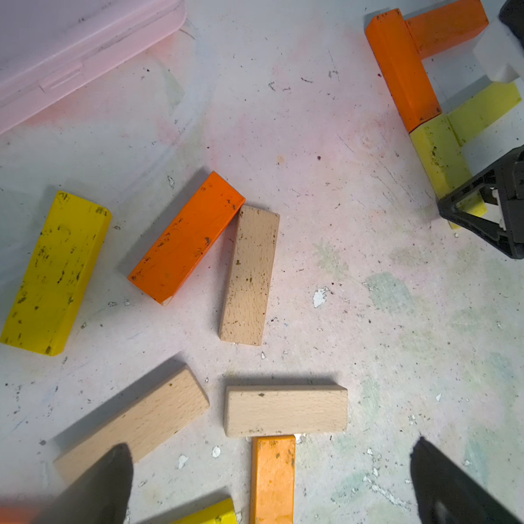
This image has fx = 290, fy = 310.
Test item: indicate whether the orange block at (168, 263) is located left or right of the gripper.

Left.

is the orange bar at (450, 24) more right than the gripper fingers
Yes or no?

Yes.

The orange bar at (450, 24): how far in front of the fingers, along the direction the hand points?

Approximately 25.8 centimetres.

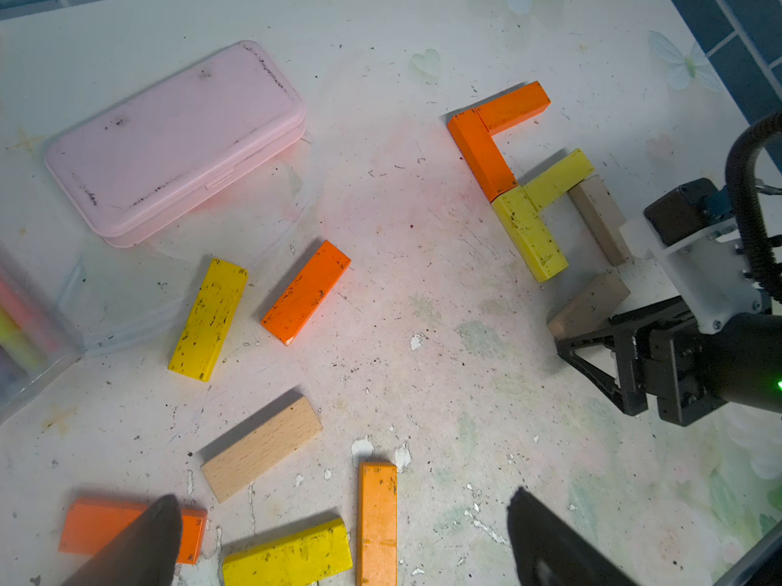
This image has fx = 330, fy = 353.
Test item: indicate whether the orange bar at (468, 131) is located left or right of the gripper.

Right.

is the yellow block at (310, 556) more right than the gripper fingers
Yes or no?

No.

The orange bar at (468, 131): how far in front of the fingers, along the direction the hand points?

Approximately 31.1 centimetres.

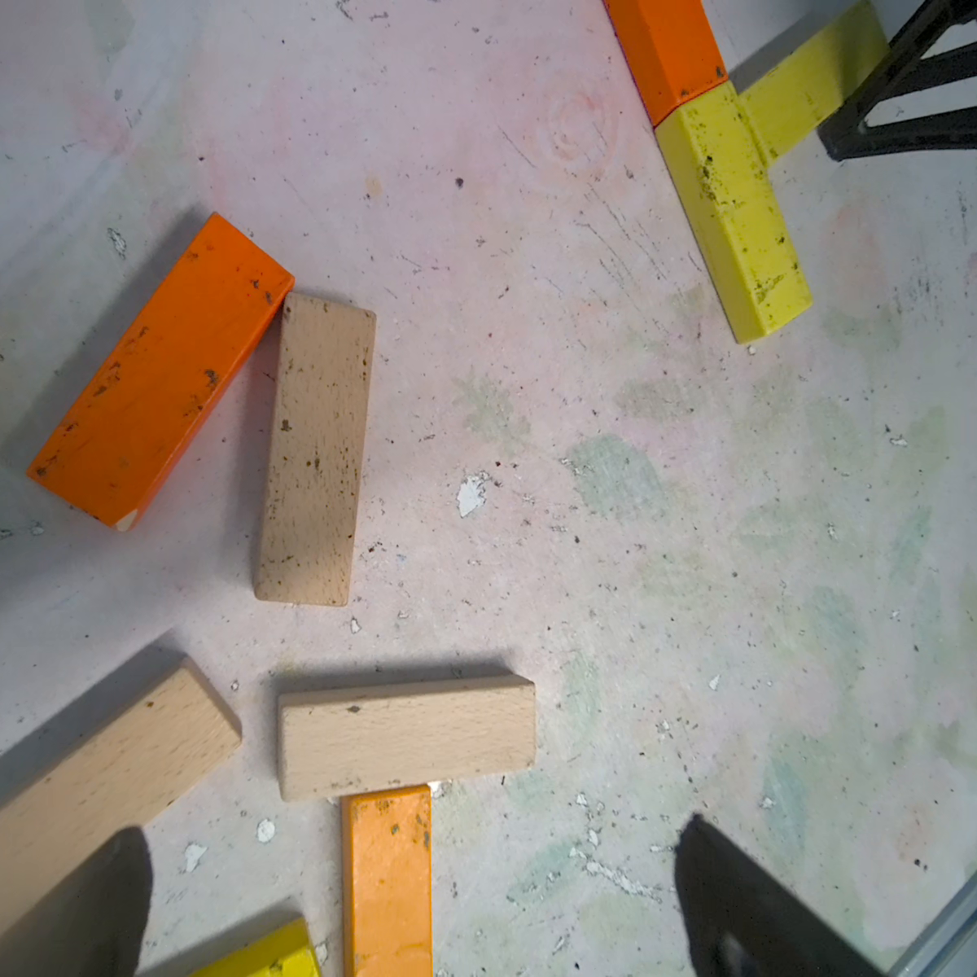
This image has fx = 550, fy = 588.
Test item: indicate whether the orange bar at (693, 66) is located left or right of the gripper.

Right.

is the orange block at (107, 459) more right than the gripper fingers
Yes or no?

No.

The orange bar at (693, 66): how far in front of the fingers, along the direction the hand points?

Approximately 19.2 centimetres.

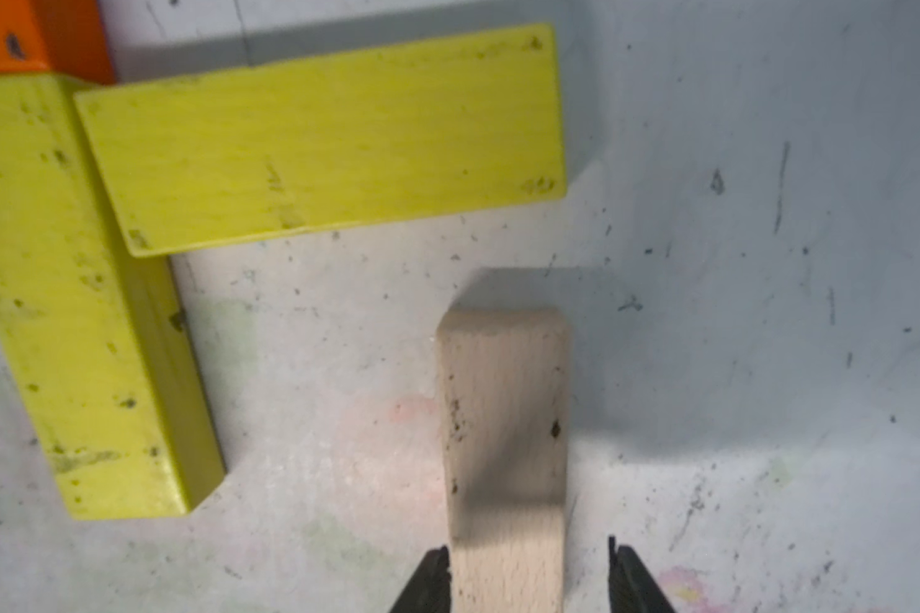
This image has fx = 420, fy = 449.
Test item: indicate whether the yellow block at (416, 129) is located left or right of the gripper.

Left.

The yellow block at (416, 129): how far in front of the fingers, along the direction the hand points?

Approximately 2.7 centimetres.

